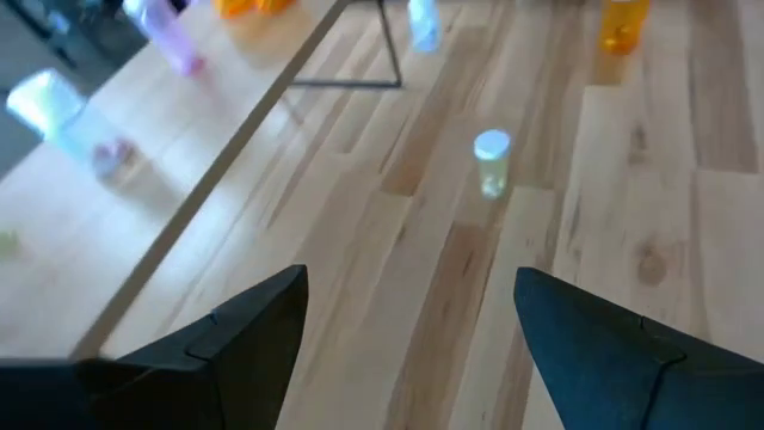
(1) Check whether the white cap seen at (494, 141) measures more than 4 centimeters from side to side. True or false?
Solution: false
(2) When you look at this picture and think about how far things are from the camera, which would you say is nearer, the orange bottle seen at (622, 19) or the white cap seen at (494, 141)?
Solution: the white cap
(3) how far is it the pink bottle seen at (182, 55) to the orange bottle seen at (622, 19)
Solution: 42.3 centimeters
